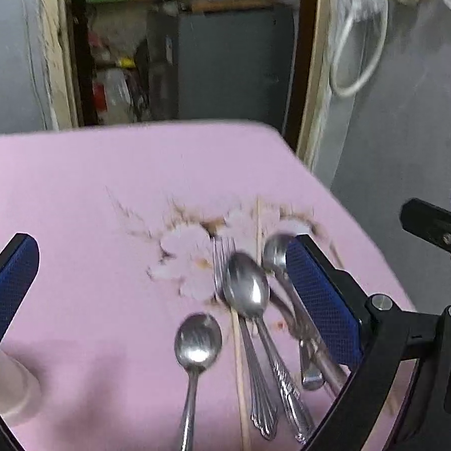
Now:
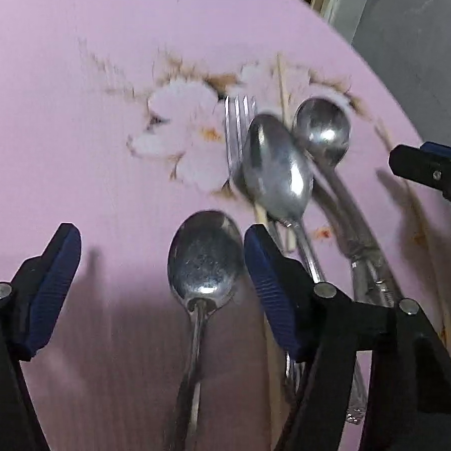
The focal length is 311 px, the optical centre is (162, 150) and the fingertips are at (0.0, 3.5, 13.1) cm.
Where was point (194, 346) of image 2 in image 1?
[189, 396]
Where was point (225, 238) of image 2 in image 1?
[210, 329]
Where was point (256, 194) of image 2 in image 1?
[230, 302]
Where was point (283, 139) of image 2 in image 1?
[249, 265]
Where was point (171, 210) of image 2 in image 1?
[176, 316]
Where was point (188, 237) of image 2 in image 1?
[187, 327]
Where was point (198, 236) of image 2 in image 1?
[193, 326]
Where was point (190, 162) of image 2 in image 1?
[189, 283]
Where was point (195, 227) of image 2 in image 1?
[191, 321]
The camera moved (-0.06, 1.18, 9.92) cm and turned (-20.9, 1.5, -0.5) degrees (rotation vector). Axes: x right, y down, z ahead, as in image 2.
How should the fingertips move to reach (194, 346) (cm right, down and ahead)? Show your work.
In image 1: (189, 396)
Lens distortion: too large to triangulate
Depth by eye: about 11.6 cm
Right of the camera: about 1.4 cm
Down from the camera: about 8.6 cm
Offset = (right, down, depth) - fingertips = (1.4, 8.6, 11.6) - (0.0, 3.5, 13.1) = (1.4, 5.1, -1.5) cm
Is that point where the fingertips would close? no
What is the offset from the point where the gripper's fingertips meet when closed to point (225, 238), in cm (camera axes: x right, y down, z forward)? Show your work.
In image 1: (210, 329)
Lens distortion: too large to triangulate
Depth by eye: about 12.8 cm
Right of the camera: about 2.7 cm
Down from the camera: about 3.8 cm
Offset = (right, down, depth) - fingertips = (2.7, 3.8, 12.8) - (0.0, 3.5, 13.1) = (2.7, 0.3, -0.3) cm
Is that point where the fingertips would close? maybe
